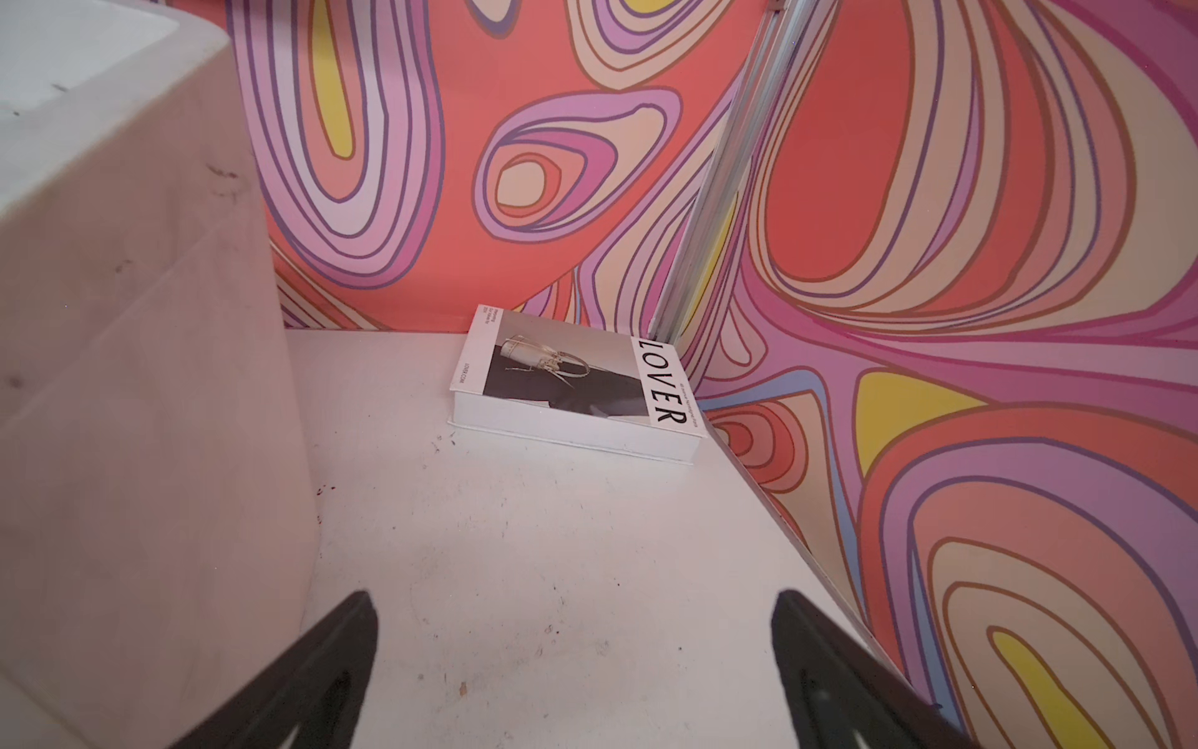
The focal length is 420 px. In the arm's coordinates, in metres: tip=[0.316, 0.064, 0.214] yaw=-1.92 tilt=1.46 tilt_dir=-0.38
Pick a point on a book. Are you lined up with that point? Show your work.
Book: pixel (551, 381)
Going straight down, the gripper lands: below the picture
Error right in the picture ≈ 0.006 m
Error up in the picture ≈ 0.323 m
Picture right, in the arm's axes = (cos(yaw), sin(yaw)) = (cos(-1.92), sin(-1.92)) = (-0.342, -0.940)
Picture up, in the arm's axes = (-sin(yaw), cos(yaw)) = (0.940, -0.342)
Move = error right × picture right + error up × picture up = 0.006 × (-0.342, -0.940) + 0.323 × (0.940, -0.342) = (0.302, -0.116) m
Goal = tip + move = (0.316, 0.064) + (0.302, -0.116) = (0.618, -0.052) m
Distance to move = √(0.302² + (-0.116)²) = 0.324 m
Lined up (within 0.02 m)? 0.324 ≥ 0.02, so no
